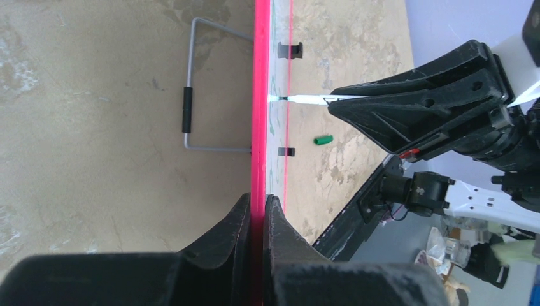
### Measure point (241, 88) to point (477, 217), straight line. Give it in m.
Roughly 0.469m

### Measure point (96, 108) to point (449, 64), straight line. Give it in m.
Roughly 0.323m

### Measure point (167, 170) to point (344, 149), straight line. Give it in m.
Roughly 0.350m

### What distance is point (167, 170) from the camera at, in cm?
Roughly 31.9cm

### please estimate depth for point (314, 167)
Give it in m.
Roughly 0.493m

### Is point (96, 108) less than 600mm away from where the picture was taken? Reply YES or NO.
YES

